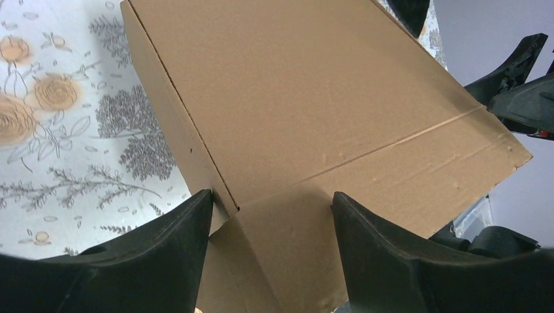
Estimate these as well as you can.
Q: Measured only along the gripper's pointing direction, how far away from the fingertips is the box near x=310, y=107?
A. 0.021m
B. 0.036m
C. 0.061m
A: C. 0.061m
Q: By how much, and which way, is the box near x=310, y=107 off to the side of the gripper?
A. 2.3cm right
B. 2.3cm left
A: A. 2.3cm right
